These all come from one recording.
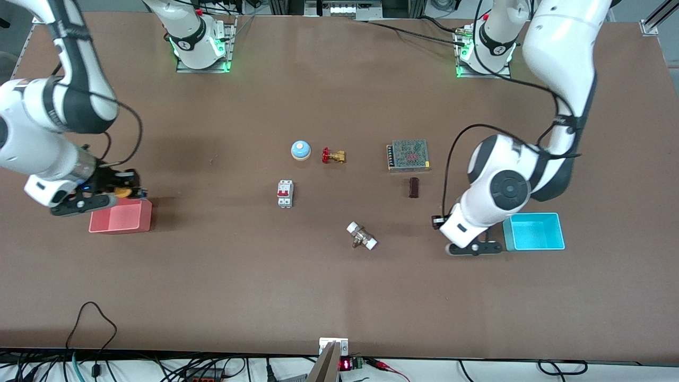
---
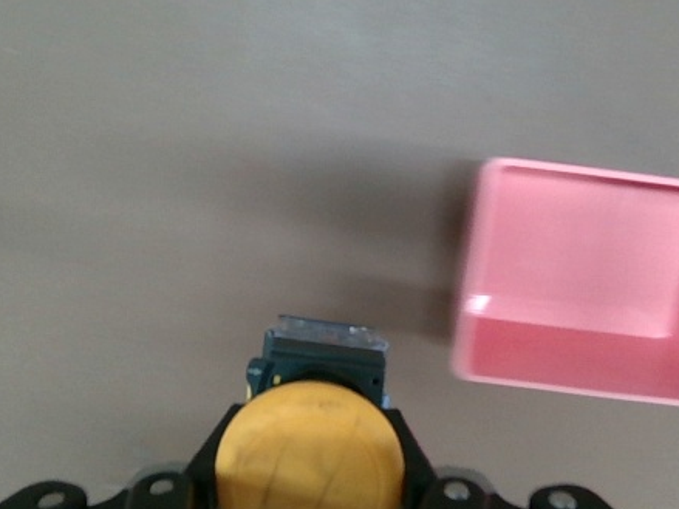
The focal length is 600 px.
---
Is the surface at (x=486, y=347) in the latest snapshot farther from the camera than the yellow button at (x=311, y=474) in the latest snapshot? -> Yes.
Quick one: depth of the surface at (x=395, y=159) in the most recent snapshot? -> 33.6 centimeters.
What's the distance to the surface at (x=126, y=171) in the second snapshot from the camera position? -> 34.7 centimeters.
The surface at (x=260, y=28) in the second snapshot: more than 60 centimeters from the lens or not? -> No.
